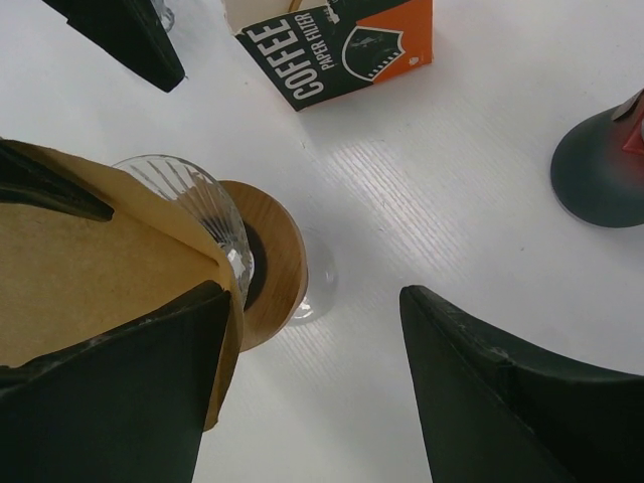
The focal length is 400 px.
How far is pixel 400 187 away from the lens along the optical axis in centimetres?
34.8

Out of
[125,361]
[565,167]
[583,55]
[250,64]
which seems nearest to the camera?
[125,361]

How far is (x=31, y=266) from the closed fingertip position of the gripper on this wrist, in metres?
0.111

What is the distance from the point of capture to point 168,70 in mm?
168

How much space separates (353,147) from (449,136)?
0.275 feet

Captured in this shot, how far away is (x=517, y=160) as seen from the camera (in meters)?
0.327

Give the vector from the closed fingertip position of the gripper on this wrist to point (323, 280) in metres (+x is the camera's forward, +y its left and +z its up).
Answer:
(0.208, -0.006, -0.019)

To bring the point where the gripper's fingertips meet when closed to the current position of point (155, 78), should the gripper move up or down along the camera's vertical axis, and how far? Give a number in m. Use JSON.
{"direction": "up", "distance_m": 0.090}

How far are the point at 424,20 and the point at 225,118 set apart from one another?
0.205 m

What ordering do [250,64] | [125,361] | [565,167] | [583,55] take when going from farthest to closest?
[250,64]
[583,55]
[565,167]
[125,361]

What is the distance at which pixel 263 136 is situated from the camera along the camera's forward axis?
38.4 centimetres

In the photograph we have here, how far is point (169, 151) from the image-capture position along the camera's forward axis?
1.339ft

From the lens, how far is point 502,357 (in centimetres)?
7.6

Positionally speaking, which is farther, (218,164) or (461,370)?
(218,164)

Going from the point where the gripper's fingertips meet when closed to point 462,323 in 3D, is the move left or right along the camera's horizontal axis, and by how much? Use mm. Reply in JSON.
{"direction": "right", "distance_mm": 38}

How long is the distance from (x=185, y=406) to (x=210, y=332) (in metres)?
0.027

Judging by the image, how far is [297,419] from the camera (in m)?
0.352

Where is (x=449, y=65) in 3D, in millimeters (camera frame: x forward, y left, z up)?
(347, -115, 153)

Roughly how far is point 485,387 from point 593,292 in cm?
29.3

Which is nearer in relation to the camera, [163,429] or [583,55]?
[163,429]

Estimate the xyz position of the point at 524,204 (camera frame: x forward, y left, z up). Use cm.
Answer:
(32.2, -16.9, 2.8)

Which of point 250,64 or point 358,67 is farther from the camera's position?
point 250,64

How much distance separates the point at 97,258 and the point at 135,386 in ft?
0.350

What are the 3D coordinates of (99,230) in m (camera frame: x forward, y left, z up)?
(0.162, 0.091, 0.003)

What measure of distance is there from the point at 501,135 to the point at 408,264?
0.441 feet

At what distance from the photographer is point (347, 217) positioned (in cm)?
35.7

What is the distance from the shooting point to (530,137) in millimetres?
326
